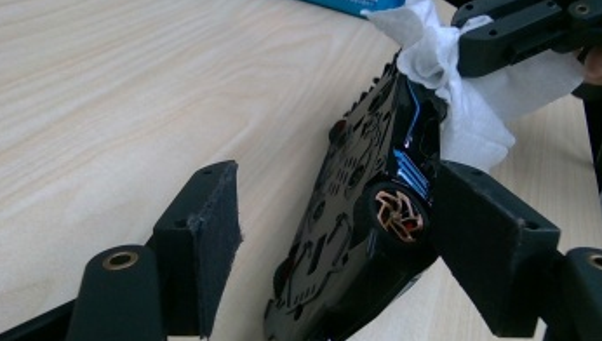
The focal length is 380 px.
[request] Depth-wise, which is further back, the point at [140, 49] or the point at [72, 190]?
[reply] the point at [140, 49]
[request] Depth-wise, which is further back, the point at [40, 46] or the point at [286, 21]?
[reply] the point at [286, 21]
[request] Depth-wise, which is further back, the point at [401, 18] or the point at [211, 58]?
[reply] the point at [211, 58]
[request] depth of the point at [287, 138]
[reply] ~0.20 m
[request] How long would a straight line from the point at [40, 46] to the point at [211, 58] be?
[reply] ~0.08 m
